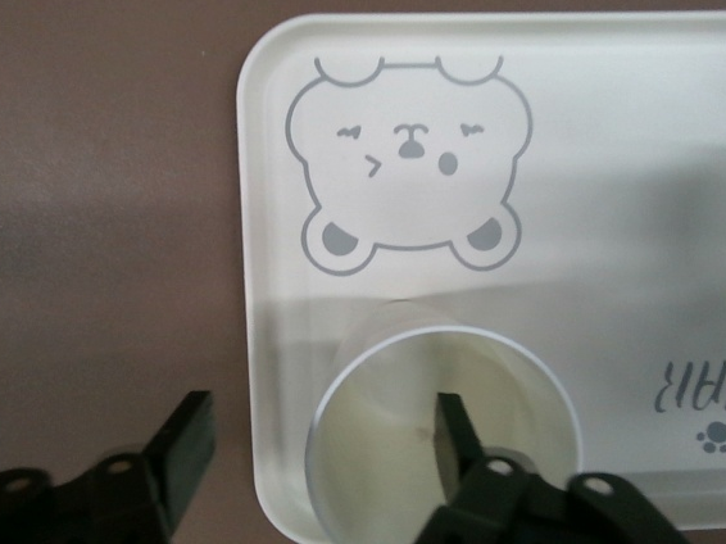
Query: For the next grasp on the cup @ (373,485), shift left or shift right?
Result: right
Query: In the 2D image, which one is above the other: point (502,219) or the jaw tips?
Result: point (502,219)
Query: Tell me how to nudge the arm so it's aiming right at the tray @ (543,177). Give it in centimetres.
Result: right by 9.1 cm and up by 8.5 cm
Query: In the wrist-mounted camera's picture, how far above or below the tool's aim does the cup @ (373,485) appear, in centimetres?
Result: down by 2.8 cm
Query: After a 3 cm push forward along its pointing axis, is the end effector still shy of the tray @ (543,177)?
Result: yes
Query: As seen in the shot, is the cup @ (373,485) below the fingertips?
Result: yes
